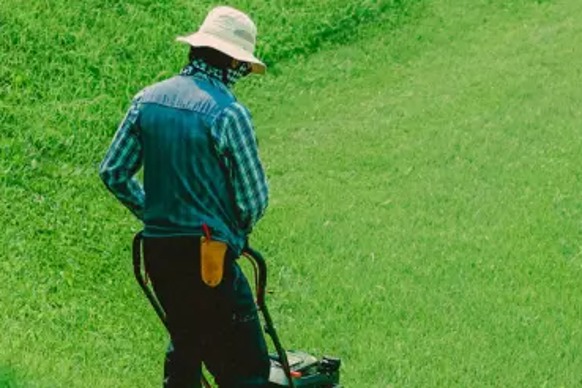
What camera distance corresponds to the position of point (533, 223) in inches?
832

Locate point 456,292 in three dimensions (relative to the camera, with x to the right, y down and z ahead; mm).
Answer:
(1345, 801, 18767)

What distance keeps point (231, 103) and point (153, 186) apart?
0.61 meters

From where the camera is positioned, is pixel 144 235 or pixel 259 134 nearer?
pixel 144 235

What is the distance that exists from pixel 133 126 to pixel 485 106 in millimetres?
14762

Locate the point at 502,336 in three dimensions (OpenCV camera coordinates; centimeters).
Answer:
(161, 109, 1760)

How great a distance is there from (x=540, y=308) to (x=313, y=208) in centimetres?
366

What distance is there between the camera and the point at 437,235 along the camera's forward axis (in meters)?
20.7

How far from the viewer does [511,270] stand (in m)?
19.5

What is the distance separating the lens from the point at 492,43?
1217 inches

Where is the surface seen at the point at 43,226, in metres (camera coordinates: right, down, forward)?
(-2.01, 0.26, 18.68)

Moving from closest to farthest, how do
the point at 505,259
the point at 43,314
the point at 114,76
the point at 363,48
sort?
1. the point at 43,314
2. the point at 505,259
3. the point at 114,76
4. the point at 363,48

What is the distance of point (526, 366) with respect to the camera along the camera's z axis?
16849mm

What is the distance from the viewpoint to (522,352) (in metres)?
17.2

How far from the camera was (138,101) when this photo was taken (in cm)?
1223

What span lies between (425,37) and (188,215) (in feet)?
63.7

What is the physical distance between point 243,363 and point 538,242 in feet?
28.0

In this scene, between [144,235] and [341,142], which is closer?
[144,235]

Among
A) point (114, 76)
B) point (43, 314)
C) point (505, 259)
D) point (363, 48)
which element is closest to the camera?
point (43, 314)

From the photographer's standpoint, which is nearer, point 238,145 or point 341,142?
point 238,145

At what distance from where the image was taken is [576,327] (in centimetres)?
1793

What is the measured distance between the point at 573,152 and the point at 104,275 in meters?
7.55

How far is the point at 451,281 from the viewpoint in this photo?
19.1 meters
